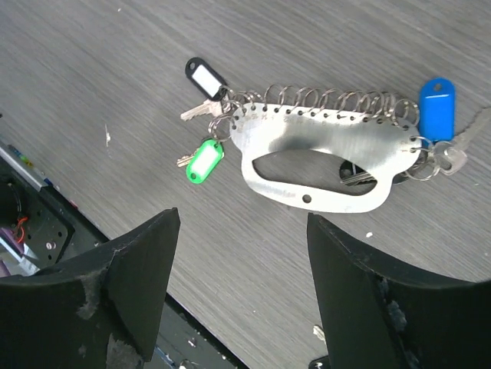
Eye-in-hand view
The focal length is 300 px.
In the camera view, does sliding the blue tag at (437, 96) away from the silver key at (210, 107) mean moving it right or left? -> right
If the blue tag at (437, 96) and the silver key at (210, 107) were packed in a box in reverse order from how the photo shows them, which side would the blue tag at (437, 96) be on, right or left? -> left
